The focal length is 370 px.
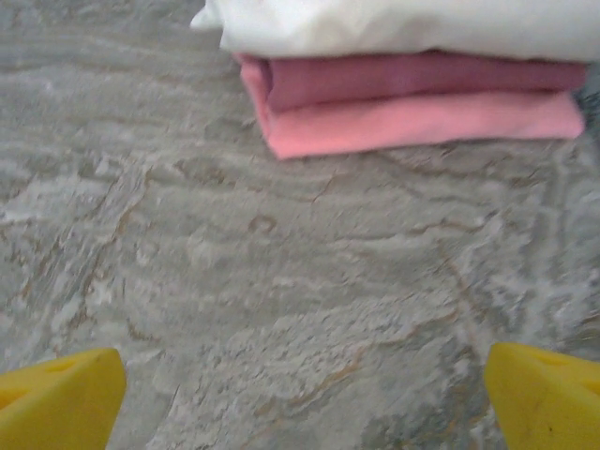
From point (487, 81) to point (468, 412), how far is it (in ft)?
0.61

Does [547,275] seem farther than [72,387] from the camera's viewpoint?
Yes

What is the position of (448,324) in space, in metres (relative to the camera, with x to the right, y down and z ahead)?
(0.071, 0.048, 0.175)

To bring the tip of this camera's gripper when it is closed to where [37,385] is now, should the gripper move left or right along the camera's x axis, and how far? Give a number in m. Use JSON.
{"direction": "left", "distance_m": 0.054}

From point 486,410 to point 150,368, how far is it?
0.15 meters

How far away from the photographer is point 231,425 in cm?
14.8

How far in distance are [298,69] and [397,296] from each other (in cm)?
13.8

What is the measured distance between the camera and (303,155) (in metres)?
0.22

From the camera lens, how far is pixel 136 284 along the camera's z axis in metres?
0.18

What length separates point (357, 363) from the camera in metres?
0.16

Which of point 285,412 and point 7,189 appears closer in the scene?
point 285,412

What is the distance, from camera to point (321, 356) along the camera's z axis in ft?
0.54

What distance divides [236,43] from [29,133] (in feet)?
0.47

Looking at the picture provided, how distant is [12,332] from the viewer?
163mm

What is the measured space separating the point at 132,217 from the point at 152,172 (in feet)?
0.11

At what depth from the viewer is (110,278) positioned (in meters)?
0.18

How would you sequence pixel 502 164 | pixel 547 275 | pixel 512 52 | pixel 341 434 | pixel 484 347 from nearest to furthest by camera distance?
pixel 341 434
pixel 484 347
pixel 547 275
pixel 512 52
pixel 502 164

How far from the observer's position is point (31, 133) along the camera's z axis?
8.99 inches

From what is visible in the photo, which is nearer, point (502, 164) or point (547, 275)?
point (547, 275)

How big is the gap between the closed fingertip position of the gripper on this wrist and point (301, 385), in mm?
73

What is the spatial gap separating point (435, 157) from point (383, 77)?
0.199 ft

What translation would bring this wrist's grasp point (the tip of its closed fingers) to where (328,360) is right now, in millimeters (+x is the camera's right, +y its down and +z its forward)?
(11, 25, 71)

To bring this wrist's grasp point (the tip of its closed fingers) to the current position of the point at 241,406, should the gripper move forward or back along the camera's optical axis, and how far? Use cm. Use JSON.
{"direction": "forward", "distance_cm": 5.9}

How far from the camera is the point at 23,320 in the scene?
16.6 centimetres

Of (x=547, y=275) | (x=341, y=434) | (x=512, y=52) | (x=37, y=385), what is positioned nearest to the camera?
(x=37, y=385)

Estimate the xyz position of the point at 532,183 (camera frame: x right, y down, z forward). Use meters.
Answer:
(0.144, -0.026, 0.227)

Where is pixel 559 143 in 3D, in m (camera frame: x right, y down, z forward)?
(0.175, -0.055, 0.246)
